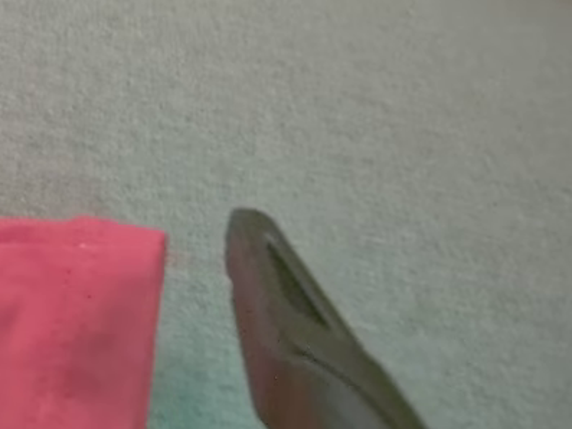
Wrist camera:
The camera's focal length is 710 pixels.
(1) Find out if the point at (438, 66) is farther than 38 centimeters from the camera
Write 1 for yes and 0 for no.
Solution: 0
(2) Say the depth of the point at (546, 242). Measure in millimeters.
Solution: 213 millimeters
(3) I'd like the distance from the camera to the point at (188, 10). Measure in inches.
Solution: 8.4 inches
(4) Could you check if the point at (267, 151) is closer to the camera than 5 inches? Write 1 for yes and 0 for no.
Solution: 0
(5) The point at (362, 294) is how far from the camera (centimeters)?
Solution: 17.4 centimeters
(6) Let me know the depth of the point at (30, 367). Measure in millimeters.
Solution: 125 millimeters
